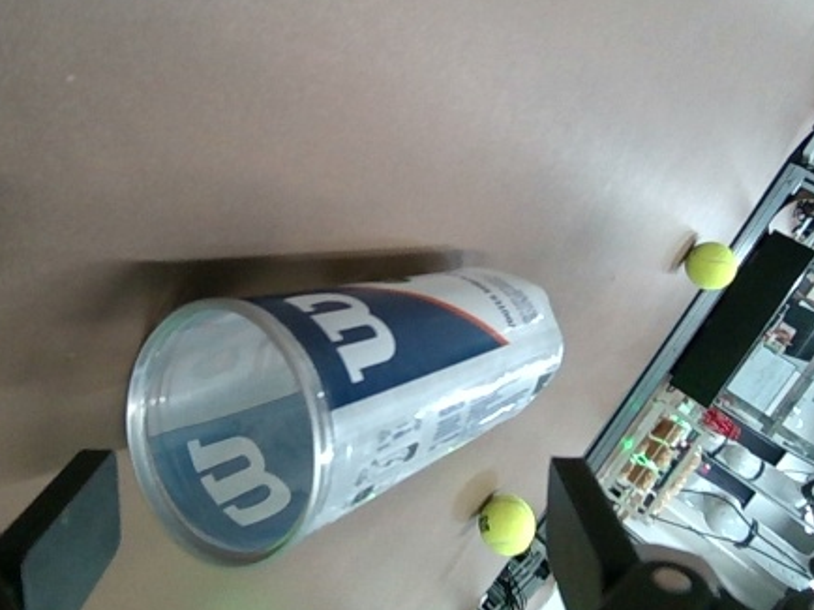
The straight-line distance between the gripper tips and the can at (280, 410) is 0.046 metres.
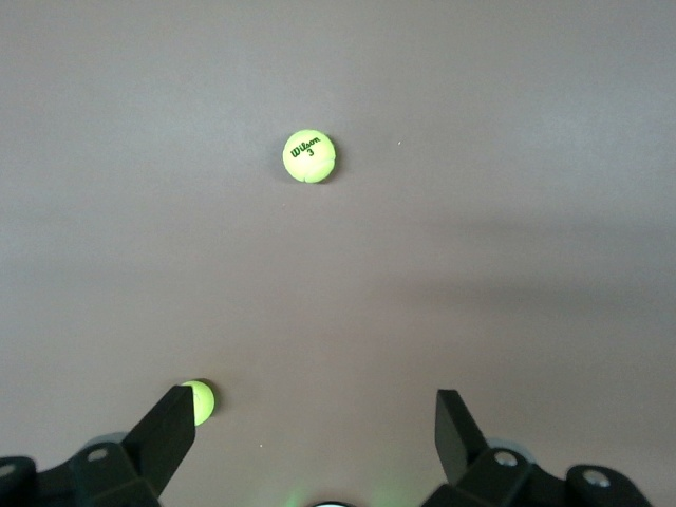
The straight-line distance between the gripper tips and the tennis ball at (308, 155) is 0.403 metres.
